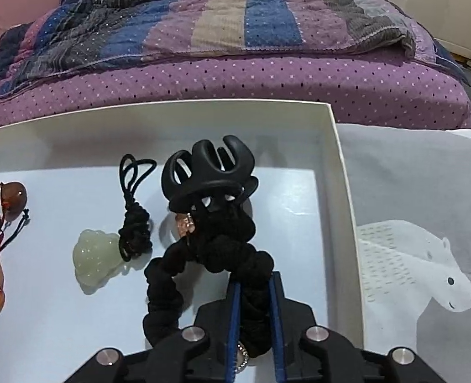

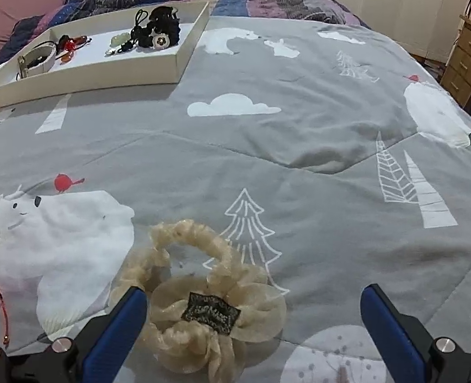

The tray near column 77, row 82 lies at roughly 266 millimeters from the camera.
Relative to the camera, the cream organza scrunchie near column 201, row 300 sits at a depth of 126 millimeters.
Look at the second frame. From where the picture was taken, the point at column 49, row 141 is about 225 millimeters away.
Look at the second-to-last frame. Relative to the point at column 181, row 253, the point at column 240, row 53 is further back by 611 millimeters.
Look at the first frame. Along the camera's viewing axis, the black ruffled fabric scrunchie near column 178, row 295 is 121 millimeters out.
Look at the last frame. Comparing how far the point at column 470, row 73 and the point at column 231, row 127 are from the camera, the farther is the point at column 470, row 73.
